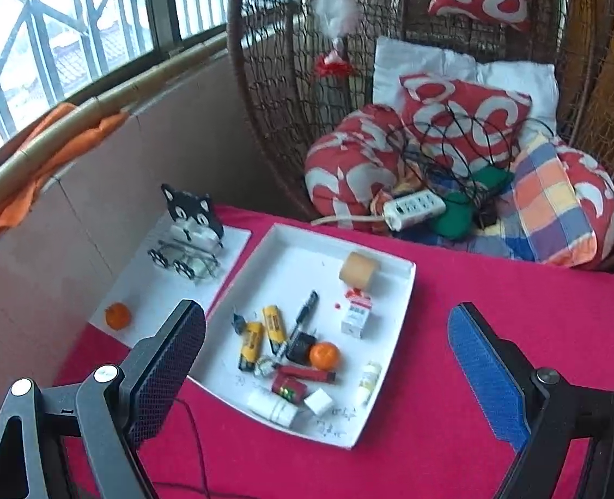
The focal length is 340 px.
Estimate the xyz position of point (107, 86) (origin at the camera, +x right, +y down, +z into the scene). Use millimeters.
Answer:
(-432, -332, 559)

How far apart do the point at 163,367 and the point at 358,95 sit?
932 mm

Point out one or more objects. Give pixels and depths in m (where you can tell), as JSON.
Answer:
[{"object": "black pen", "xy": [304, 314], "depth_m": 0.499}, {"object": "power strip", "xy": [413, 207], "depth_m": 0.618}, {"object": "black cable", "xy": [200, 463]}, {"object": "red lighter", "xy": [304, 374], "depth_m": 0.430}, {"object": "tan tape roll", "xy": [359, 269], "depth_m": 0.503}, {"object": "white-and-red box", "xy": [358, 314], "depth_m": 0.465}]

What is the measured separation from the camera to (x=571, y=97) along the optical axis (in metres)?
0.664

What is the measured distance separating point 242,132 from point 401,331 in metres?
0.661

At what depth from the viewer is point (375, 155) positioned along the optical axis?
0.679m

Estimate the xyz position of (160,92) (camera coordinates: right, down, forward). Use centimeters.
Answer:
(-29.8, -30.4, 57.1)

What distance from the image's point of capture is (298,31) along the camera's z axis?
649 mm

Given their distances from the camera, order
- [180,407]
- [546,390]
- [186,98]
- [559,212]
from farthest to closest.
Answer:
[186,98] > [559,212] > [180,407] > [546,390]

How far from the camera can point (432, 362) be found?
0.440 metres

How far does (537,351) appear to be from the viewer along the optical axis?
0.417 meters

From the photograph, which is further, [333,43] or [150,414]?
[333,43]

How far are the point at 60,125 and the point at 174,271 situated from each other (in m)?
0.326

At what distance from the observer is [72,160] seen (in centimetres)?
42.2

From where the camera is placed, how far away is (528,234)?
592 millimetres

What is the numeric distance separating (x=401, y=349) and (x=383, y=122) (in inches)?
22.02

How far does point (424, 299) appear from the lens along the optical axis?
511mm

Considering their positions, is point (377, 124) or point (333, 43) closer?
point (333, 43)
